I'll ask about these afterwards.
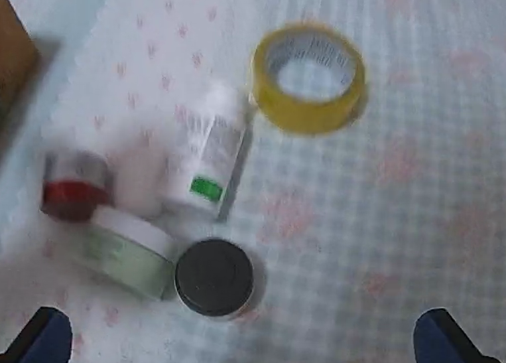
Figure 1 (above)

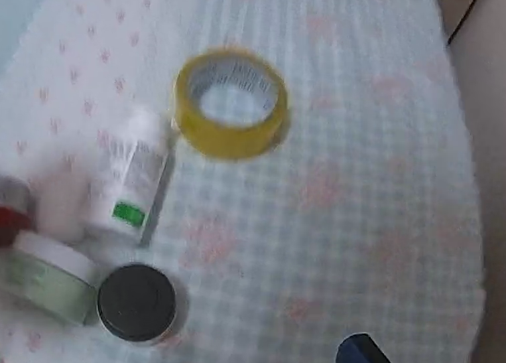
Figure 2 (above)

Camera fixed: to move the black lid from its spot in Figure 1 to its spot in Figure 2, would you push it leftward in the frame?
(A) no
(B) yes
(B) yes
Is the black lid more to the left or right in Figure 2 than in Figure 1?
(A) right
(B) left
(B) left
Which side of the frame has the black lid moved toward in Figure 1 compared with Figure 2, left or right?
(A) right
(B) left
(A) right
